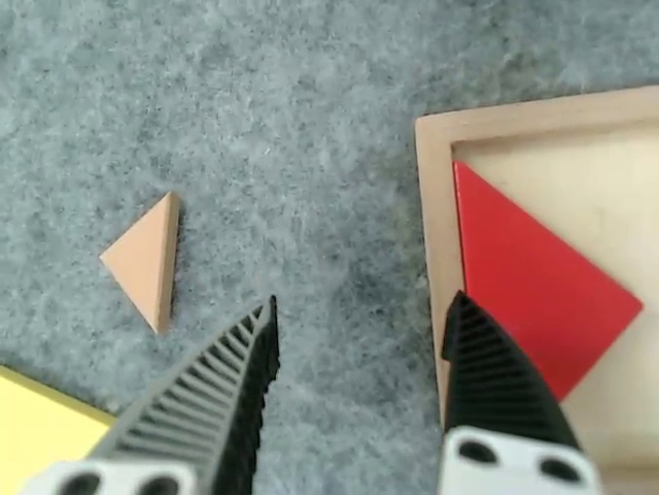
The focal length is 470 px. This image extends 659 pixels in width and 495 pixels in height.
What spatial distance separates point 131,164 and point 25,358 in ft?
0.276

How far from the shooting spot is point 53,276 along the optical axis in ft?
0.573

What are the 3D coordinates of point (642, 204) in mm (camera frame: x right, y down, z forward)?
(89, -11, 129)

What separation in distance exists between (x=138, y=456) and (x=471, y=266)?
0.321 ft

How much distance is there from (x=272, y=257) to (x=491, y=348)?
0.080 meters

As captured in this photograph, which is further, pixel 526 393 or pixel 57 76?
pixel 57 76

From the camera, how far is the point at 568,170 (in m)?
0.131

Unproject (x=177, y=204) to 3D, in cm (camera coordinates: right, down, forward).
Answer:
(-4.9, -1.4, 16.4)

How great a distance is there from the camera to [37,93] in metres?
0.171

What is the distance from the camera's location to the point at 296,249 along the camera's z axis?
0.511 feet

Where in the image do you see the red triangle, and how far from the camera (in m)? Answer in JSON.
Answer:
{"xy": [529, 282], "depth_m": 0.133}

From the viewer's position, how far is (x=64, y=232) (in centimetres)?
17.3

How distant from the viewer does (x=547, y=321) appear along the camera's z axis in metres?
0.133

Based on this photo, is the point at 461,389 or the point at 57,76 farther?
the point at 57,76

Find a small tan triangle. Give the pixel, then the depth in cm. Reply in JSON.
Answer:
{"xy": [147, 257], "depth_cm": 16.4}

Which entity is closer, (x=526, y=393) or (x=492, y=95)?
(x=526, y=393)

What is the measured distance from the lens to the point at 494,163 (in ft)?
0.439

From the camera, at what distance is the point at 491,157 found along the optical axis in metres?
0.134

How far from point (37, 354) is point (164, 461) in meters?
0.128
